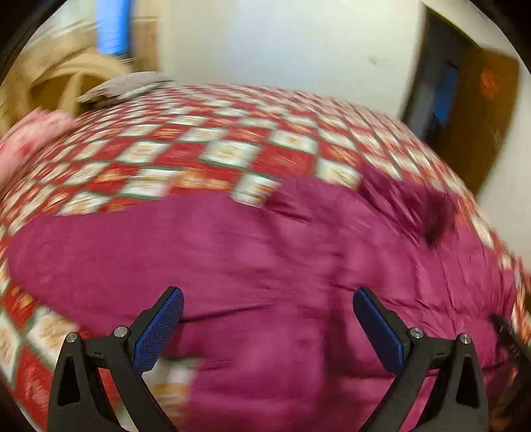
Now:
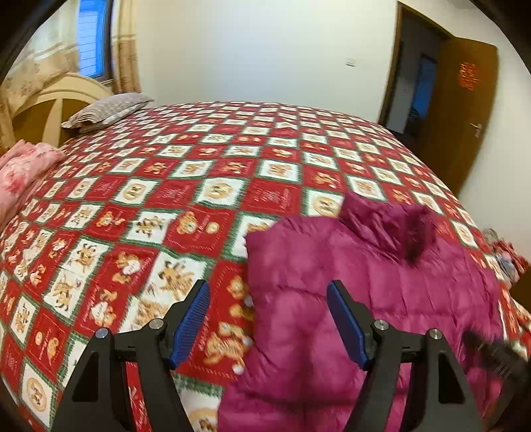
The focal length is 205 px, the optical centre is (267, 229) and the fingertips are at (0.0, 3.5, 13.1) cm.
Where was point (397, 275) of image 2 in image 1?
[415, 254]
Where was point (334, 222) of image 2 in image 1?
[351, 192]
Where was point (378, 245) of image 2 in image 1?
[397, 219]
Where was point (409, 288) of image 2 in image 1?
[427, 270]
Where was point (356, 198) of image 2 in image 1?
[376, 171]
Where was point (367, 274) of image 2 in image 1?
[383, 249]
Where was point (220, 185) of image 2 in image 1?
[231, 148]
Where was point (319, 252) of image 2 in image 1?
[334, 220]
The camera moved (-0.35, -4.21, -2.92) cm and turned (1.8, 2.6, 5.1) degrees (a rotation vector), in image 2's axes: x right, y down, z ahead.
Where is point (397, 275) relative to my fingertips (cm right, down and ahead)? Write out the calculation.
In image 1: (415, 254)
Lens distortion: too large to triangulate
Estimated depth ≈ 22.6 cm
Right of the camera ≈ 17.1 cm
Down from the camera ≈ 6.2 cm
From the fingertips = (right, down, depth) − fingertips = (17.1, 6.2, 22.6) − (0.0, 3.5, 13.1) = (17.1, 2.7, 9.5) cm
Between the fingers? no
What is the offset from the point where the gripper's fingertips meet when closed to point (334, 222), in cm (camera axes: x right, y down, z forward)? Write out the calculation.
In image 1: (351, 192)
Lens distortion: too large to triangulate
Estimated depth ≈ 28.6 cm
Right of the camera ≈ 9.7 cm
Down from the camera ≈ -0.9 cm
From the fingertips = (right, down, depth) − fingertips = (9.7, -0.9, 28.6) − (0.0, 3.5, 13.1) = (9.7, -4.4, 15.5) cm
Between the fingers? no
